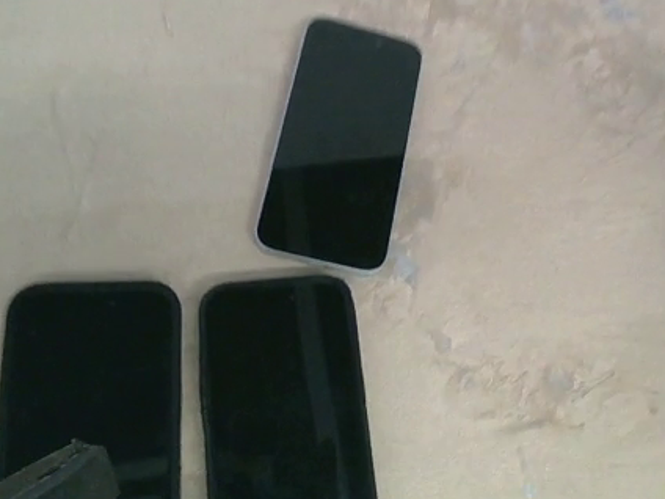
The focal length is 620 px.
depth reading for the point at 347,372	30.0 cm
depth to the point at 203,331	29.6 cm
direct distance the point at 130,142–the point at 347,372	16.4 cm
